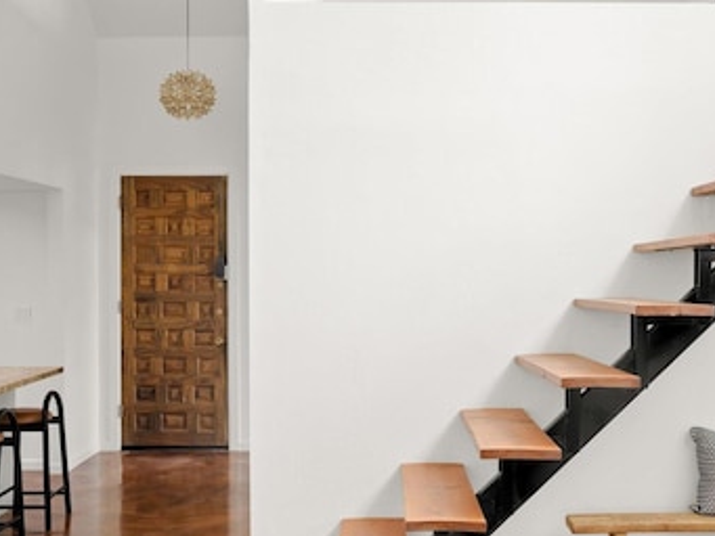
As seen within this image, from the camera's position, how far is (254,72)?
4285mm

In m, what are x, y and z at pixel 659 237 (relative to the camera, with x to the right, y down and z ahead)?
(1.26, -0.13, 4.26)

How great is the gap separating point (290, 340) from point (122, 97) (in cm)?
468

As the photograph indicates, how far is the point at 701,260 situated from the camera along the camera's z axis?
3.80 metres

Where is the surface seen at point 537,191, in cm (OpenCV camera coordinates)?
(75, -32, 428)

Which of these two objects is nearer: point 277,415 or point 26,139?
point 277,415

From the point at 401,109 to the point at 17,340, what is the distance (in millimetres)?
4321

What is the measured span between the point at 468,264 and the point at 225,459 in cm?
422

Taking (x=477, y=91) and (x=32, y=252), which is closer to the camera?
(x=477, y=91)

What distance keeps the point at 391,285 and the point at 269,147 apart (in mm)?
766

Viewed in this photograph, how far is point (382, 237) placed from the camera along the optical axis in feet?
14.1

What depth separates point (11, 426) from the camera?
556 centimetres

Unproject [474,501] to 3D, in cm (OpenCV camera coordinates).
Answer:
(41, 81, 356)

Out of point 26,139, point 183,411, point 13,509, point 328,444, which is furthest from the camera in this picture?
point 183,411

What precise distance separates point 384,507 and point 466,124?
1.64m

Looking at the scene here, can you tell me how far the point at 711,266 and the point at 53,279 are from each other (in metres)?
5.02

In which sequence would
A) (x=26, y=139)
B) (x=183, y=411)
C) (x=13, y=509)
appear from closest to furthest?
1. (x=13, y=509)
2. (x=26, y=139)
3. (x=183, y=411)

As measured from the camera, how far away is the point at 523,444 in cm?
349

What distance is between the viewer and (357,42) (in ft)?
14.1

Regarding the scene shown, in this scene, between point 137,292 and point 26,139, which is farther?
point 137,292

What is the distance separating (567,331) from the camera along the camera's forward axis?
426 cm

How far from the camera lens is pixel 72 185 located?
771cm

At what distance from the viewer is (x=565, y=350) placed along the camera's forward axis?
13.9 ft
